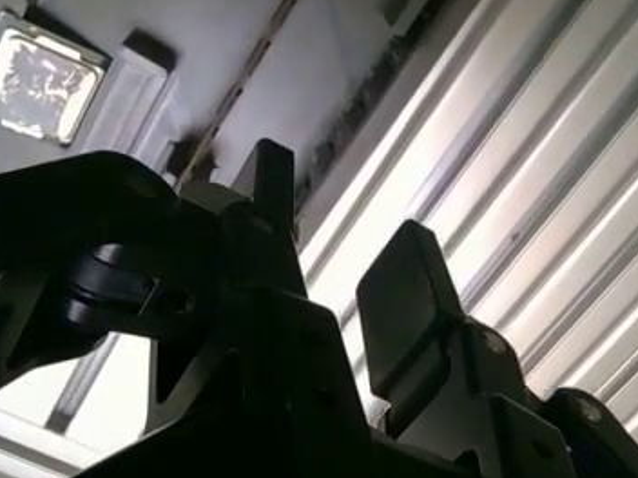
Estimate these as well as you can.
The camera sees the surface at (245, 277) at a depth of 105 mm.
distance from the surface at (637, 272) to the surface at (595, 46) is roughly 93 mm
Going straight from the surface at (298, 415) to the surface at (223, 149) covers 180 mm.
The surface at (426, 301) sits 130 mm from the camera.
